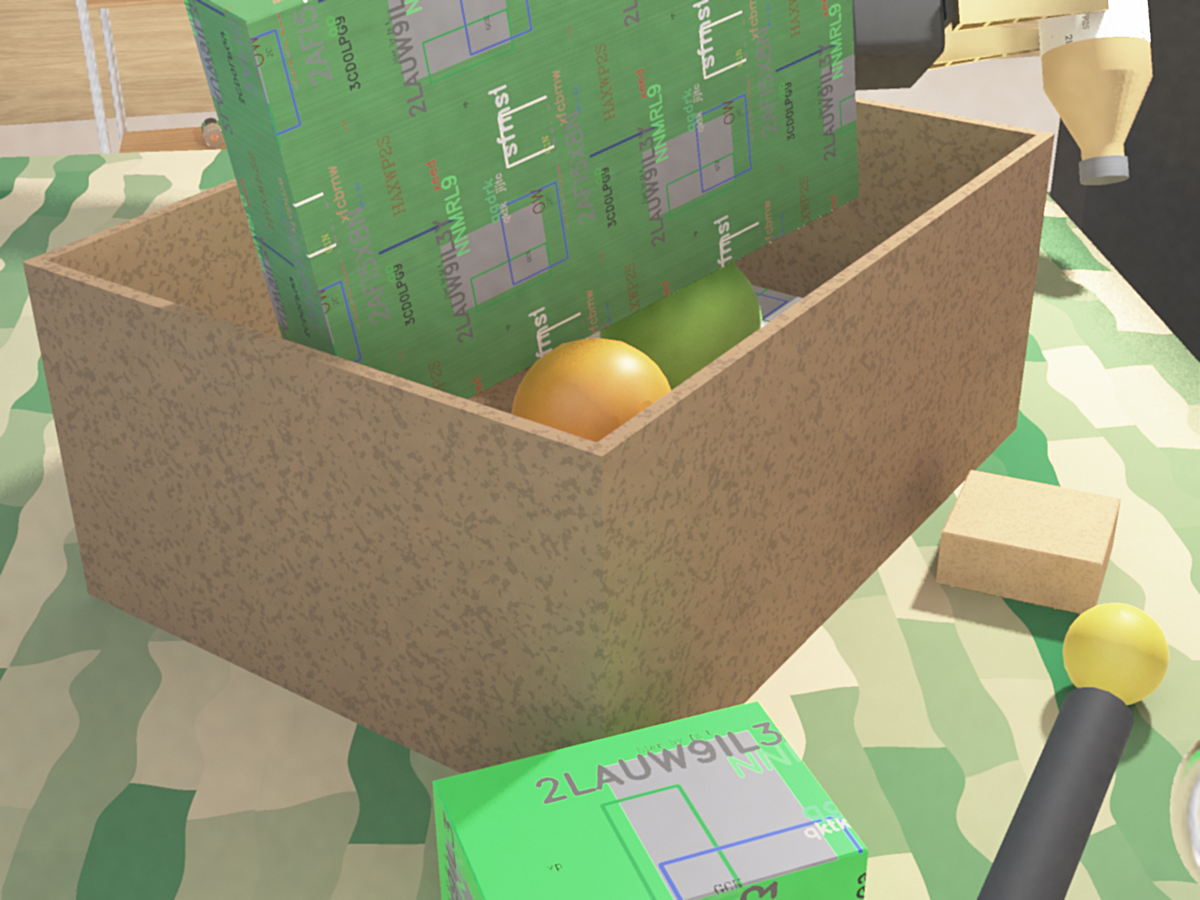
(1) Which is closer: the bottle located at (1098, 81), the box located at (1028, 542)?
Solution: Out of the bottle located at (1098, 81) and the box located at (1028, 542), closest to the camera is the box.
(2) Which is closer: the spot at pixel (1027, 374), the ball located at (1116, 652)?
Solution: Out of the spot at pixel (1027, 374) and the ball located at (1116, 652), closest to the camera is the ball located at (1116, 652).
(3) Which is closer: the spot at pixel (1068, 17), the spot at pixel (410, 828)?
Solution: Out of the spot at pixel (1068, 17) and the spot at pixel (410, 828), closest to the camera is the spot at pixel (410, 828).
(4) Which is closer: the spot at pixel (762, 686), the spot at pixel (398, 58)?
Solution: Out of the spot at pixel (762, 686) and the spot at pixel (398, 58), closest to the camera is the spot at pixel (398, 58).
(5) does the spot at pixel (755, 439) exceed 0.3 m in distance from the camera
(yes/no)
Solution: yes
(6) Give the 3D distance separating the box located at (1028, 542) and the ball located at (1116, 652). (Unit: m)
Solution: A string stretched from the box located at (1028, 542) to the ball located at (1116, 652) would measure 0.093 m.
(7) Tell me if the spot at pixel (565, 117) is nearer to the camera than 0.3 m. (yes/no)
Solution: no
